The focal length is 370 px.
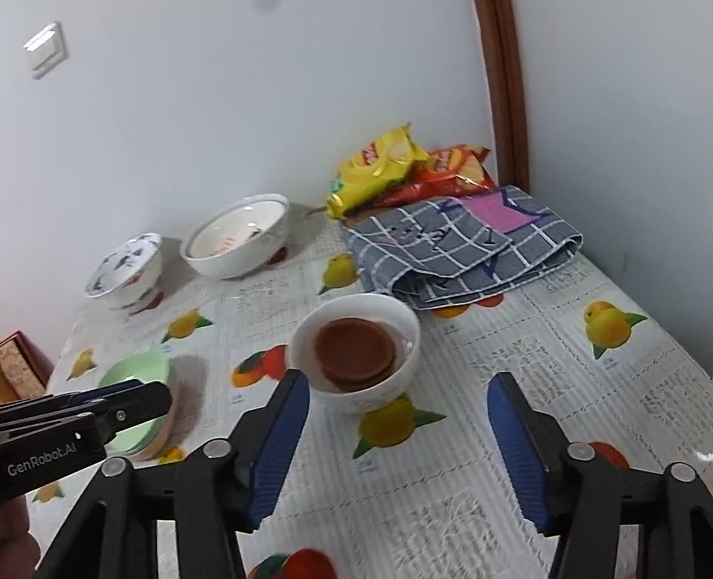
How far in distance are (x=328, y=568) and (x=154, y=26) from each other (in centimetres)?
77.2

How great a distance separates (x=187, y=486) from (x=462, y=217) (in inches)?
18.34

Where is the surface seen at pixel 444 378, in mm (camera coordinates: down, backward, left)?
(86, -342, -83)

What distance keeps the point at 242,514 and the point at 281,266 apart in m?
0.519

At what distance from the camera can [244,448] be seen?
8.0 cm

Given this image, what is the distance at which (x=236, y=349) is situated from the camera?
17.62 inches

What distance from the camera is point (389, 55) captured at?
1.857 feet

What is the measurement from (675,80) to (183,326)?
0.733m

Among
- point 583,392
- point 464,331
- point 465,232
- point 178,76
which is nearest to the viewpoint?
point 583,392

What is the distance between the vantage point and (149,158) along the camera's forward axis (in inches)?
22.84

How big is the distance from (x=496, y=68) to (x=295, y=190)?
0.451 m

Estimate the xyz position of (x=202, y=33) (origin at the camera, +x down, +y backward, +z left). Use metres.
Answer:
(-0.429, -0.477, 0.277)

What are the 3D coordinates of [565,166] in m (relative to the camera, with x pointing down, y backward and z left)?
(-0.220, -0.551, -0.364)

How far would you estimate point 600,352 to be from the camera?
0.993 feet

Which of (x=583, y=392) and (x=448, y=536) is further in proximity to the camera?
(x=583, y=392)

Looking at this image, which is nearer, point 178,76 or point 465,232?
point 465,232

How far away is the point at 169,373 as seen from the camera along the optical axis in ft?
1.265

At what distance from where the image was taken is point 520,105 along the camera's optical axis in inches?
23.42

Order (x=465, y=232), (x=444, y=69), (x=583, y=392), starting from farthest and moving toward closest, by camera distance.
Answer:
(x=444, y=69), (x=465, y=232), (x=583, y=392)

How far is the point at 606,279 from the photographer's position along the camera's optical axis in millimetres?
369

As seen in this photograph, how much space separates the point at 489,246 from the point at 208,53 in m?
0.554

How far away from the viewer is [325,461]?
30.5cm

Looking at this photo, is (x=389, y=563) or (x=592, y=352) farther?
(x=592, y=352)
